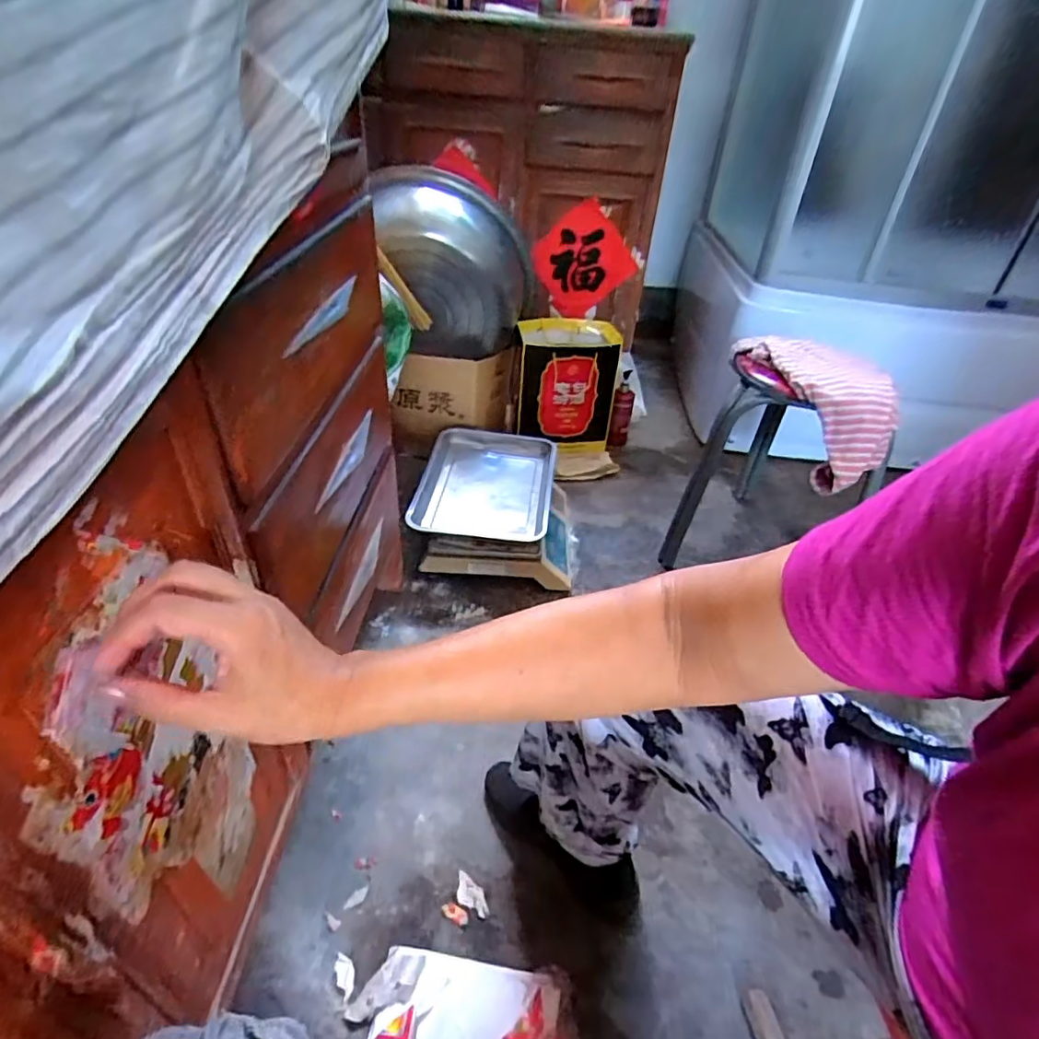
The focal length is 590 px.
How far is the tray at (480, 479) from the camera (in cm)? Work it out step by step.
Edges: (417, 486), (554, 485)
Actual size ≈ 30.2 cm
Apparent size = sqrt((554 - 417)^2 + (486 - 485)^2) = 137 px
Depth = focal length * actual size / apparent size = 590 * 30.2 / 137 = 130.1 cm
